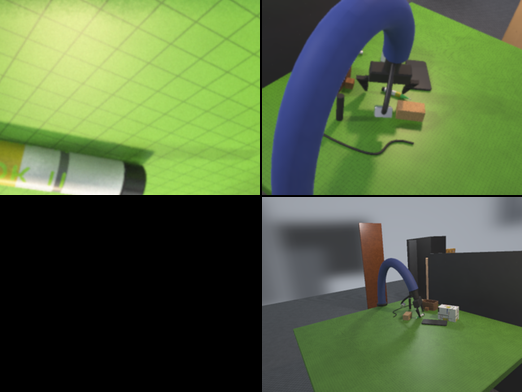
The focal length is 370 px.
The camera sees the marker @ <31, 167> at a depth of 4.9 inches.
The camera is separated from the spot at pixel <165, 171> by 5.8 inches.
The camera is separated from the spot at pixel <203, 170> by 5.7 inches.
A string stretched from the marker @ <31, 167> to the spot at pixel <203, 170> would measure 2.5 inches.
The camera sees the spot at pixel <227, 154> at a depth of 5.1 inches.
